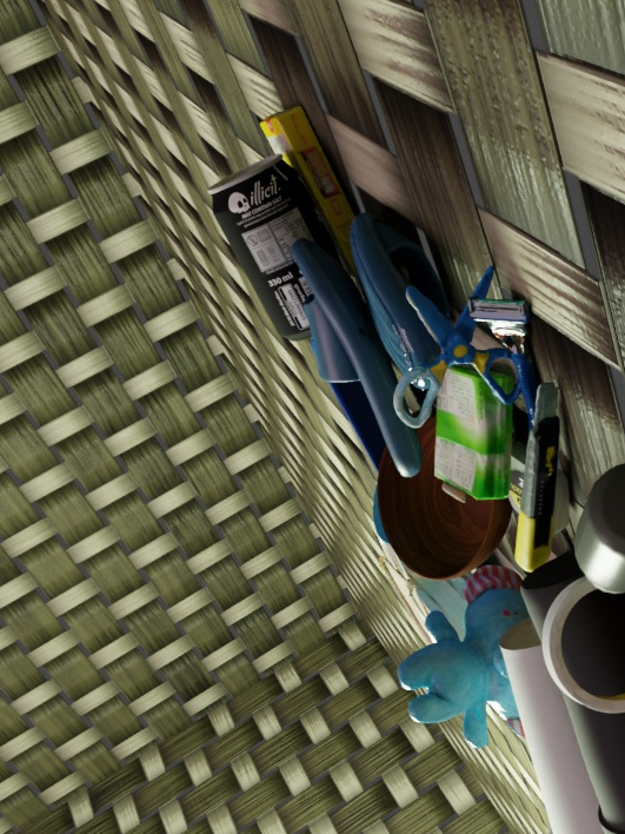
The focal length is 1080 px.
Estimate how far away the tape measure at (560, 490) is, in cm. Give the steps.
Opposite edges: (561, 451), (561, 530)
True size across the view ≈ 6.1 cm
Size in the image = 530 - 451 = 79 px
Depth = focal length · true size / size in the image = 1080 · 6.1 / 79 = 83.4 cm
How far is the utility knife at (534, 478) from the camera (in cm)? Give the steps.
Opposite edges: (550, 382), (530, 572)
True size across the view ≈ 13.5 cm
Size in the image = √((550 - 530)² + (572 - 382)²) = 191 px
Depth = focal length · true size / size in the image = 1080 · 13.5 / 191 = 76.3 cm
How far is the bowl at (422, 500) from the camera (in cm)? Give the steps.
Opposite edges: (385, 452), (483, 562)
True size across the view ≈ 12.8 cm
Size in the image = √((483 - 385)² + (562 - 452)²) = 147 px
Depth = focal length · true size / size in the image = 1080 · 12.8 / 147 = 94.0 cm
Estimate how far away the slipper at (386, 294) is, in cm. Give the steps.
Opposite edges: (371, 215), (426, 368)
True size across the view ≈ 12.3 cm
Size in the image = √((426 - 371)² + (368 - 215)²) = 163 px
Depth = focal length · true size / size in the image = 1080 · 12.3 / 163 = 81.5 cm
